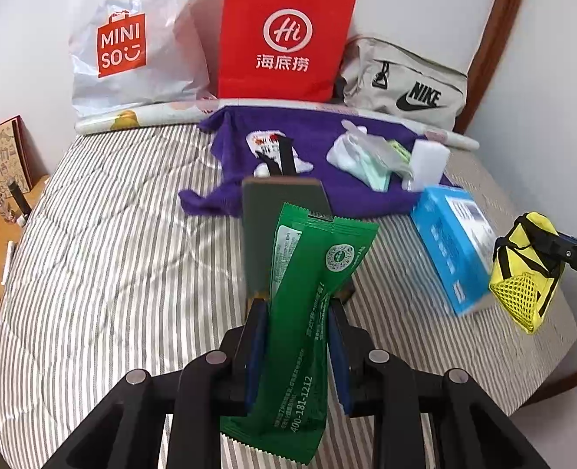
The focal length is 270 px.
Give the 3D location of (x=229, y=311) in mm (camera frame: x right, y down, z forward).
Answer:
(-52, 66, 221)

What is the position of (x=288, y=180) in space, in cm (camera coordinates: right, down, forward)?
(0.0, -5.0, 24.4)

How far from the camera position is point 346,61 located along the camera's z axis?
473 millimetres

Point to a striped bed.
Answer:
(117, 266)

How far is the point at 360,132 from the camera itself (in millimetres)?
356

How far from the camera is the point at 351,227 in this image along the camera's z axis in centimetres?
10.0

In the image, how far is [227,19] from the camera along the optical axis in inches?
12.87

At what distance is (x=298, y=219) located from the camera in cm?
10.1

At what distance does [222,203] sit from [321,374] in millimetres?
201

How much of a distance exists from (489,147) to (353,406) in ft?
2.837

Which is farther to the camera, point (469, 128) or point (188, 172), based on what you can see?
point (469, 128)

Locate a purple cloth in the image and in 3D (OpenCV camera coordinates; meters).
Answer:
(322, 141), at (0.054, -0.150, 0.408)

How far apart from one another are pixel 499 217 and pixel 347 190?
1.213ft

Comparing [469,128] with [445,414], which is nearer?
[445,414]

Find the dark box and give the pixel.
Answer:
(269, 236)

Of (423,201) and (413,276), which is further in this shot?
(423,201)

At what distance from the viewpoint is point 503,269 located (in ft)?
0.480

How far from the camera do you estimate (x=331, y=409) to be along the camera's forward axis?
7.05 inches

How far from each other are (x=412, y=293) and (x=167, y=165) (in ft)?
1.124

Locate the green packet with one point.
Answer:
(309,318)

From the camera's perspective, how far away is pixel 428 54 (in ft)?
1.730
